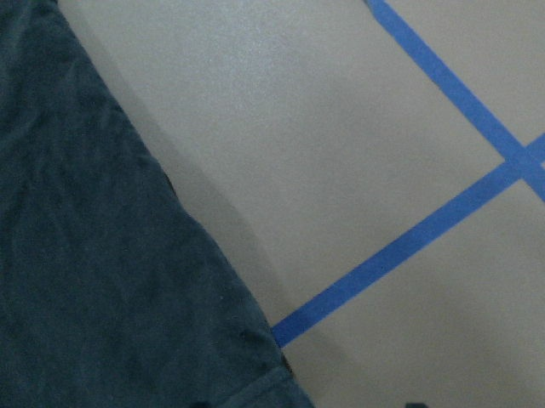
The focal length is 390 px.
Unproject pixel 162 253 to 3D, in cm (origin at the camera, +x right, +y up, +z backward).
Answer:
(-5.4, -2.5, -19.0)

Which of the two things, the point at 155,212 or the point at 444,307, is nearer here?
the point at 444,307

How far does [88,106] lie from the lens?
0.216 m

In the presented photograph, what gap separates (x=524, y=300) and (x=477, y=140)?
2.85 inches

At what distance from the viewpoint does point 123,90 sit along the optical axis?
22.0cm

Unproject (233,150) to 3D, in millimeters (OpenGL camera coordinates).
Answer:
(-20, 27, -201)

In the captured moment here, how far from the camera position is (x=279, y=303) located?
18.1 centimetres

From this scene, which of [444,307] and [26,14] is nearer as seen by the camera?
[444,307]

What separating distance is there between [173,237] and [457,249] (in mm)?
130

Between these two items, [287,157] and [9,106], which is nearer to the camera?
[287,157]

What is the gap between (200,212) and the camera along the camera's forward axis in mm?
198

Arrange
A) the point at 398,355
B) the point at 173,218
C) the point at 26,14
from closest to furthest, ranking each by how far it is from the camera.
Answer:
the point at 398,355
the point at 173,218
the point at 26,14

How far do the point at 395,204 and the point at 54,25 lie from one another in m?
0.216

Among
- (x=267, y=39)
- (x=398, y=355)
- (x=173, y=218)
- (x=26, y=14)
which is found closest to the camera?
(x=398, y=355)

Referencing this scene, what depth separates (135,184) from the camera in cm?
20.0

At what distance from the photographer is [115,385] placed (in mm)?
183

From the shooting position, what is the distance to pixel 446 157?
7.17 inches

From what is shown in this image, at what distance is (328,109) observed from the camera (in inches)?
7.76

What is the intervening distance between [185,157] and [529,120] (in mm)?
165

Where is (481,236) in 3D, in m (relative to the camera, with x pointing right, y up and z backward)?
(0.091, -0.015, -0.171)

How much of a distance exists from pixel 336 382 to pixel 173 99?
0.163 m

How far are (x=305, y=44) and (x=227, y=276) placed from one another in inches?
4.95

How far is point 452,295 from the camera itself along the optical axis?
169mm
